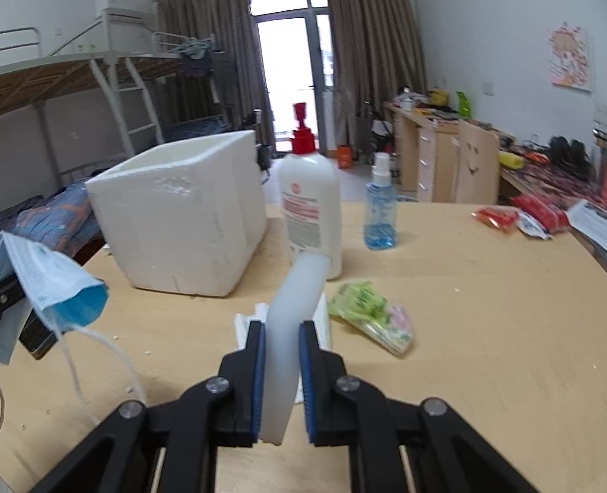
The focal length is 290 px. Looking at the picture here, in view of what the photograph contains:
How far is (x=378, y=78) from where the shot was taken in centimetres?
296.6

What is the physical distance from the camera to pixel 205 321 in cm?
29.5

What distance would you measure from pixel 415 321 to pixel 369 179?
8.953 feet

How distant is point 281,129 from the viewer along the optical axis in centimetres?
368.4

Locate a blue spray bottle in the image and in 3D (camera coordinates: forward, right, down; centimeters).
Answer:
(380, 212), at (36.4, 10.1, -4.4)

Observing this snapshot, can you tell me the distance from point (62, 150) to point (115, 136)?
0.790m

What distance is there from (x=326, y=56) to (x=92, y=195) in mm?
3695

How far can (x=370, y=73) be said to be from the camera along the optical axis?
295.3 centimetres

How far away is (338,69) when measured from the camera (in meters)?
2.983

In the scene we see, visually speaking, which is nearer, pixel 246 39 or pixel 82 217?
pixel 82 217

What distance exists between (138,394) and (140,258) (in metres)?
0.169

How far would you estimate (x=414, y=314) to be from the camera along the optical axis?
0.921ft

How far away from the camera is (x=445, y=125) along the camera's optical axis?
1366 mm

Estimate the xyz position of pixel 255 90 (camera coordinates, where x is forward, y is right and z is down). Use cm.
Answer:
(324.7, -57.4, -199.2)

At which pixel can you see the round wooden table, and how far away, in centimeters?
[492,334], 24.0 centimeters

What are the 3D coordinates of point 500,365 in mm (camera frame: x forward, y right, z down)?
(207, 189, 109)

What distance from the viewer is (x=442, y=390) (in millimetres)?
200

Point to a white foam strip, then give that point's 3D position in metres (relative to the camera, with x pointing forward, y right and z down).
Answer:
(293,306), at (0.135, -0.005, 0.029)

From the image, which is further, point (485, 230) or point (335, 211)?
point (485, 230)

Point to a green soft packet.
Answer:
[370, 311]
